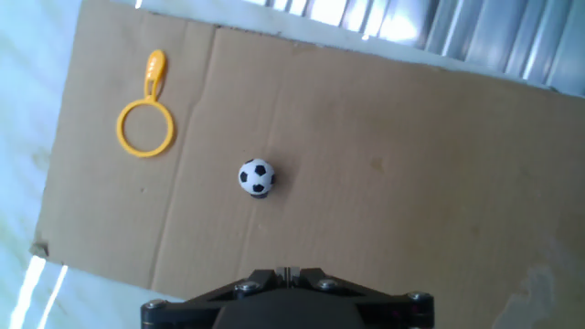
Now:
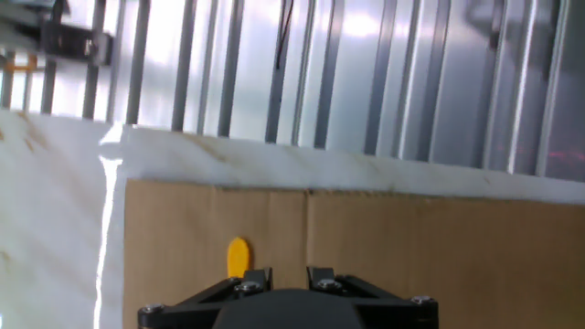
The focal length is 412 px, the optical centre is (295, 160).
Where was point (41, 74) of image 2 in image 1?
out of view
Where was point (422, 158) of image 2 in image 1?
[303, 14]
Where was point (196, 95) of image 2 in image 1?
out of view
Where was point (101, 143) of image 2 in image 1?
out of view
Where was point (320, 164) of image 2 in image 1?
[231, 7]
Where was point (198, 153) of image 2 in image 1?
out of view
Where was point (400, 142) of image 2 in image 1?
[291, 1]
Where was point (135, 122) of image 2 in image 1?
out of view
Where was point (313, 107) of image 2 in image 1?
out of view
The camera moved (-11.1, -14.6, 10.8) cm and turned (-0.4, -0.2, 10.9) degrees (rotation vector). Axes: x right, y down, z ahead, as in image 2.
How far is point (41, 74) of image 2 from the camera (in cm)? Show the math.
Same point in image 1: out of view, so can't triangulate
Depth ≈ 34.3 cm
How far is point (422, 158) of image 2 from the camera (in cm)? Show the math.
Same point in image 1: (303, 14)
Lens distortion: small
With the camera's turn undone = (303, 14) rotated by (0.4, 0.2, -10.9) degrees = (276, 12)
Shift in x = 276 - 422 = -146 px
Pixels from centre = 276 - 295 = -19 px
Depth = (focal length × move right - pixels from centre × move ahead) / shift = (412 × (-11.1) - (-19) × 10.8) / (-146) = (-4573.2 - (-205.2)) / (-146) = -4368 / (-146) = 29.9 cm
